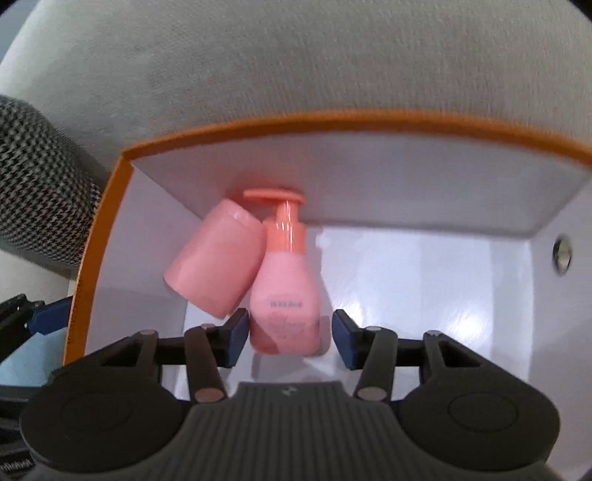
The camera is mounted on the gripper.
Compute the depth of point [262, 375] in camera coordinates.
a. 38.2 cm
b. 19.6 cm
b
Point [283, 207] or point [488, 67], farther from camera?
a. point [283, 207]
b. point [488, 67]
a
quick q: point [164, 328] farther from cam than point [268, 134]?
a. Yes
b. No
a
From the camera's viewpoint, is point [275, 104] closer in than point [390, 346]?
a. No
b. Yes
a
Say how far point [488, 67] is from point [262, 375].
a. 24.2 cm
b. 35.7 cm
a
Distance between point [268, 134] and point [283, 207] please
a. 3.1 cm
b. 5.1 cm
c. 1.2 cm
d. 1.9 cm
b
How far would I have to move to get from point [164, 328] to point [275, 104] in a straight line?
a. 43.5 cm
b. 18.4 cm
c. 28.3 cm
b
